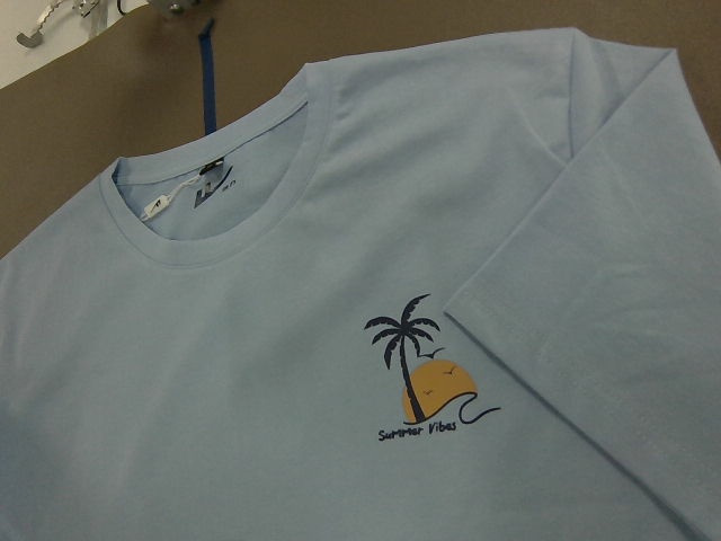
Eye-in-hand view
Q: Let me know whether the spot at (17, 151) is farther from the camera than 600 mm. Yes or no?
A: no
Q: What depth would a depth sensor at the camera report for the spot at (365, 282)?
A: The spot at (365, 282) is at a depth of 293 mm.
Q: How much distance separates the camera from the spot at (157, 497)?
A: The camera is separated from the spot at (157, 497) by 303 mm.
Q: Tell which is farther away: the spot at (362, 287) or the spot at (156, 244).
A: Of the pair the spot at (362, 287) and the spot at (156, 244), the one farther out is the spot at (156, 244).
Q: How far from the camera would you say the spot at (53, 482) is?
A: The estimated depth of the spot at (53, 482) from the camera is 334 mm.
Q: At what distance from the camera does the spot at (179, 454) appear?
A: In camera coordinates, the spot at (179, 454) has a depth of 305 mm.
